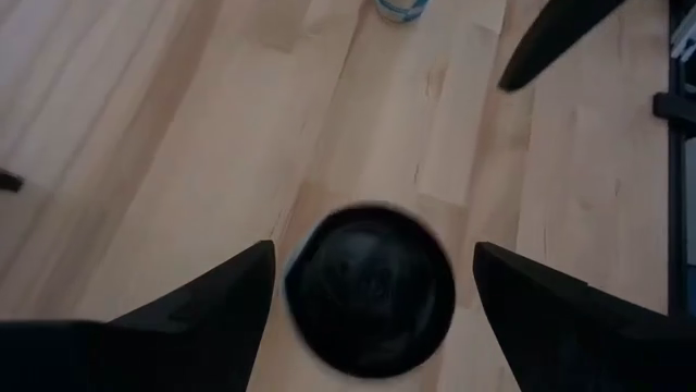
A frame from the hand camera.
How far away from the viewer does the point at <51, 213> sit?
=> approx. 0.241 m
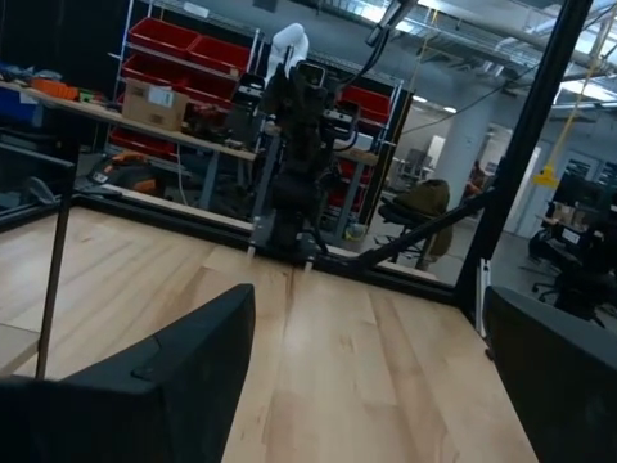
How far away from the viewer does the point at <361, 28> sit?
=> approx. 4.431 m
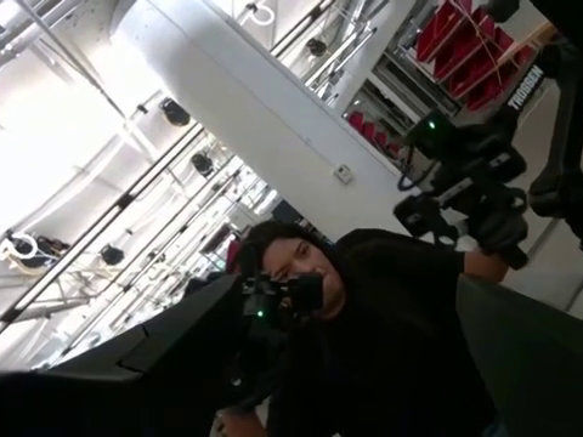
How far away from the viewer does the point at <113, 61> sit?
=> approx. 2.954 m
